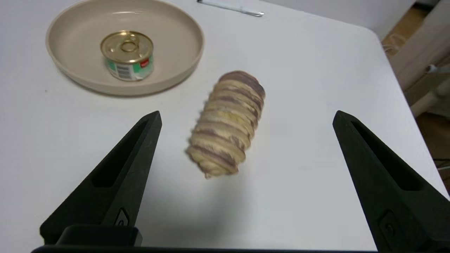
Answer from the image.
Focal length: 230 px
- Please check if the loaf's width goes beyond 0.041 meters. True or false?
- True.
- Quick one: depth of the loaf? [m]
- Around 0.248 meters.
